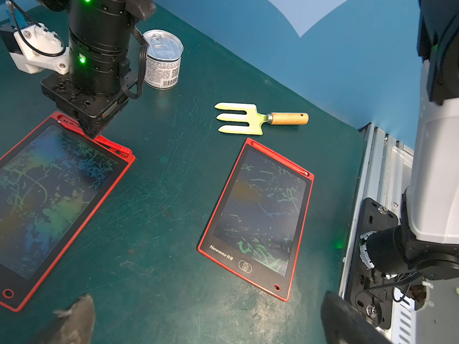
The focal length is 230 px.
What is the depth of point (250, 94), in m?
0.485
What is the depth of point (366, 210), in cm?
41.4
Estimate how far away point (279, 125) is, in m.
0.465
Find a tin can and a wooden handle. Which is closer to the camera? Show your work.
Tin can: at (165, 44), depth ≈ 39.8 cm
Wooden handle: at (280, 118), depth ≈ 45.1 cm
Depths: 39.8 < 45.1
Closer to the camera: tin can
